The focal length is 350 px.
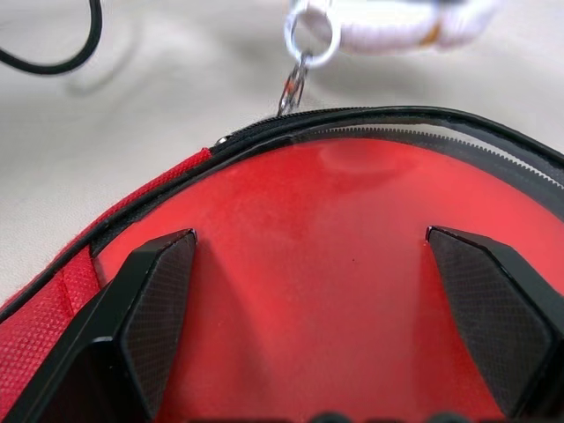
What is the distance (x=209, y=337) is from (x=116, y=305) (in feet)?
0.110

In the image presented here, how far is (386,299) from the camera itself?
0.320 ft

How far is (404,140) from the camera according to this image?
0.438 ft

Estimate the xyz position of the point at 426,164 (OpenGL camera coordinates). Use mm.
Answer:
(52, 16, -120)

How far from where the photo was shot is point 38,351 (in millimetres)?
80

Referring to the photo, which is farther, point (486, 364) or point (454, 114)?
point (454, 114)

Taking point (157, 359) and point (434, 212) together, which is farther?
point (434, 212)

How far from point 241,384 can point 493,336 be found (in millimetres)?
59

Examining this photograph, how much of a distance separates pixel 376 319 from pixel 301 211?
3.9 cm

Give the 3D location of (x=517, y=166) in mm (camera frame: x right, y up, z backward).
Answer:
(92, 17, -131)

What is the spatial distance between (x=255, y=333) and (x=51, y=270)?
6.2 cm

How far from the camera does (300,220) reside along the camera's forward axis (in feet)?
0.365

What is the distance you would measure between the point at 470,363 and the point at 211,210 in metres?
0.082

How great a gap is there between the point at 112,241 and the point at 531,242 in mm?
127

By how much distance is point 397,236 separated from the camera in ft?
0.347

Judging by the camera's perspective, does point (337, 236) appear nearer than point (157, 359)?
No

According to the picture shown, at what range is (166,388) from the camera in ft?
0.272

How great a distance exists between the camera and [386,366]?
0.088 meters

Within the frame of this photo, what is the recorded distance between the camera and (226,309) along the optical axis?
9.6 centimetres

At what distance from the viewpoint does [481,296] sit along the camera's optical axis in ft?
0.252

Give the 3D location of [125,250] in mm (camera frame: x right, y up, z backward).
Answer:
(-43, -11, -99)
